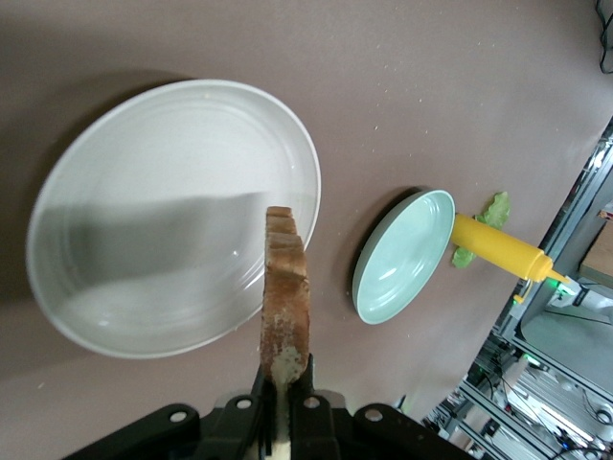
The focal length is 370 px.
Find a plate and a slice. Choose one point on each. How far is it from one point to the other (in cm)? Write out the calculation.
Plate: at (144, 230), depth ≈ 24.2 cm
Slice: at (286, 298), depth ≈ 13.7 cm
Gap across the image ≈ 10.3 cm
Depth gap = 24.2 - 13.7 = 10.5 cm
Distance = sqrt(gap across the image^2 + depth gap^2) = sqrt(10.3^2 + 10.5^2) = 14.7 cm
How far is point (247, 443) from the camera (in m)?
0.10
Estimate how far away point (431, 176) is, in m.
0.49
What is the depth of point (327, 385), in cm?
57.7
